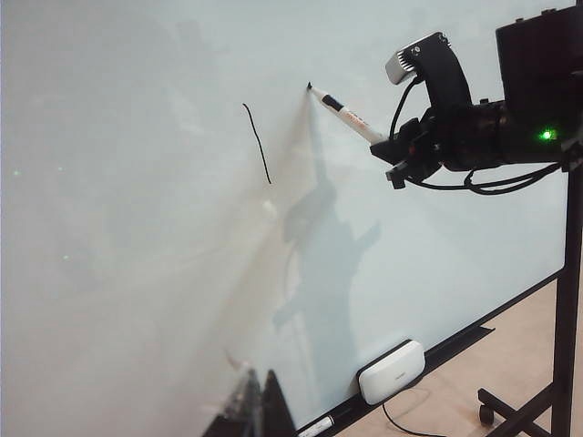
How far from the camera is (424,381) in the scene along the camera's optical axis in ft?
5.172

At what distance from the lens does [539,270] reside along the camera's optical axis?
87.5cm

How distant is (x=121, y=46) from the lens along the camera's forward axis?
416 millimetres

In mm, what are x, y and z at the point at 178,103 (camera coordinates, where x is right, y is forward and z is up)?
(-132, 456, 128)

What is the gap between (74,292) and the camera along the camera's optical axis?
450 millimetres

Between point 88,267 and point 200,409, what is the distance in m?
0.249

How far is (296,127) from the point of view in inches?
20.84

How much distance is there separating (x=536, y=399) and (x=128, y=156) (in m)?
1.089

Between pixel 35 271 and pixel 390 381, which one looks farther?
pixel 390 381

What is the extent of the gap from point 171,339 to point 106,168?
22.2cm

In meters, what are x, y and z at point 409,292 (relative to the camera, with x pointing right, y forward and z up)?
(0.186, 0.701, -0.124)

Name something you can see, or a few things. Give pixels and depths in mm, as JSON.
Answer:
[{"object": "stroke", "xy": [262, 154], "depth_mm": 517}, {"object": "whiteboard", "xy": [137, 228], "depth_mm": 466}, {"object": "marker pen", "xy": [345, 112], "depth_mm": 491}]

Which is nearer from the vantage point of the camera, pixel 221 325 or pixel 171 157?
pixel 171 157

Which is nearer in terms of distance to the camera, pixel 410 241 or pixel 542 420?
pixel 410 241

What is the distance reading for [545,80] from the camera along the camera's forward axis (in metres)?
0.295

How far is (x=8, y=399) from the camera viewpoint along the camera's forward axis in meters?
0.442

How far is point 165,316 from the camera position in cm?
50.6

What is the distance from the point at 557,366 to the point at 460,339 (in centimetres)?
45.2
